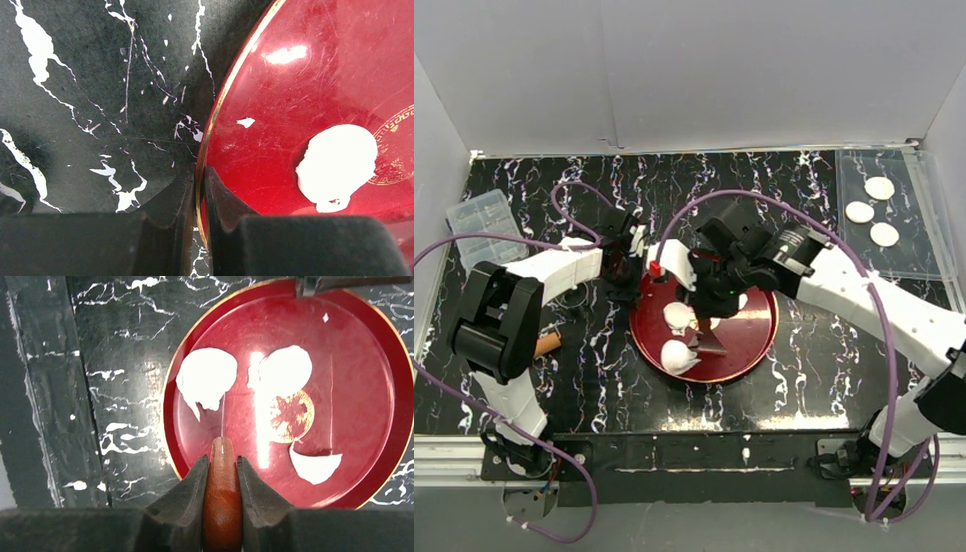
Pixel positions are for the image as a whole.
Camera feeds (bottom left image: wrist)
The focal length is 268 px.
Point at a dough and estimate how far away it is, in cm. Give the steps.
Location: (206, 374)
Edge pixels: (188, 406), (221, 350)
Size in the image = sqrt((221 - 188)^2 + (406 - 350)^2) = 65 px
Real size ≈ 7.7 cm
Depth = focal length * real size / size in the image = 268 * 7.7 / 65 = 31.7 cm
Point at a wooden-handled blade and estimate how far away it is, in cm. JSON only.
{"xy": [222, 501], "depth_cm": 9.9}
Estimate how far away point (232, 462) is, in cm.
13.3
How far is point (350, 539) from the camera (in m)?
0.032
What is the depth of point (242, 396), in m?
0.326
